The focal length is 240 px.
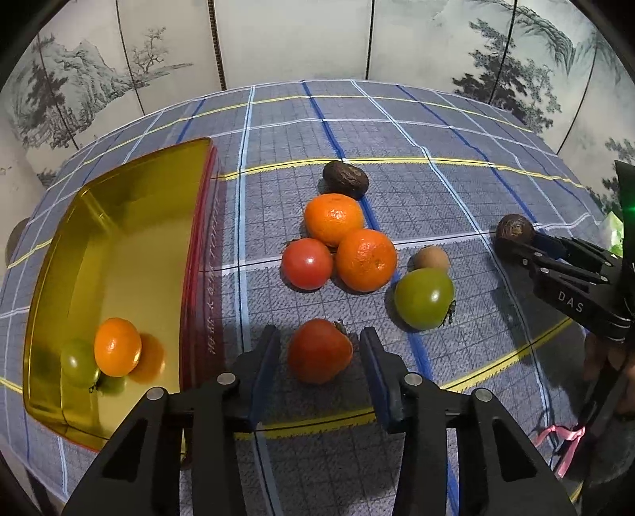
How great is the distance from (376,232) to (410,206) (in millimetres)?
79

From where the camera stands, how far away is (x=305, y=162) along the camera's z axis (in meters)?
0.228

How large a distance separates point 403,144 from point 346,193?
5.61 inches

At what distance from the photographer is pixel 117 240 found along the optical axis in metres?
0.181

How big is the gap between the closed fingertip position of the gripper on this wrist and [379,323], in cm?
4.1

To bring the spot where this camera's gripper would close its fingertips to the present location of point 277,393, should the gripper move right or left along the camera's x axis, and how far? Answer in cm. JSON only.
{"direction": "left", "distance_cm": 2.2}

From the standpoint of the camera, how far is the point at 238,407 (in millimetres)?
65

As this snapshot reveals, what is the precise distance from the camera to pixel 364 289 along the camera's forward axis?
0.473 ft

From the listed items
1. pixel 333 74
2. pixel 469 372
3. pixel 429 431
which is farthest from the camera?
pixel 333 74

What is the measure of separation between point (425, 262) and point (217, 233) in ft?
0.474

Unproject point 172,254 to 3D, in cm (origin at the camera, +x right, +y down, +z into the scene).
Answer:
(-11.7, -1.2, 17.2)

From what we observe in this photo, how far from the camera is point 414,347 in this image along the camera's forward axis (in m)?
0.136

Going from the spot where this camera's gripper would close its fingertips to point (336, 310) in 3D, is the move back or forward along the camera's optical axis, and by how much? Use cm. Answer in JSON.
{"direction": "forward", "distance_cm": 1.9}

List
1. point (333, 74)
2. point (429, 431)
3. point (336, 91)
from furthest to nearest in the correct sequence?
point (333, 74) > point (336, 91) > point (429, 431)

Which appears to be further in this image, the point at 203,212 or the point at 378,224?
the point at 378,224

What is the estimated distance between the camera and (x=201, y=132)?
0.281 metres

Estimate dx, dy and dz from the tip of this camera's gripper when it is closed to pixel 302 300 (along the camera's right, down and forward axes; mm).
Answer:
(-9, -15, 23)

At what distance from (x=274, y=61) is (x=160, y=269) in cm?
78.3

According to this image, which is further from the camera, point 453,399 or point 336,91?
point 336,91

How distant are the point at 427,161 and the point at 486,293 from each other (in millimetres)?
165

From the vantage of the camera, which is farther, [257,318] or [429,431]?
[257,318]

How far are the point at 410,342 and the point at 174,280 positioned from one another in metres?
0.170

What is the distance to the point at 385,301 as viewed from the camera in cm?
15.2

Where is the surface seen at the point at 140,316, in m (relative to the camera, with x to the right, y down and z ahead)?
(-0.132, 0.035, 0.144)

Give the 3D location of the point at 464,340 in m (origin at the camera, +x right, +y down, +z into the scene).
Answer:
(0.098, 0.048, 0.137)

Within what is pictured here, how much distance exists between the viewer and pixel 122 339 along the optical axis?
108mm

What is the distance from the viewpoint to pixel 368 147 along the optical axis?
0.811 ft
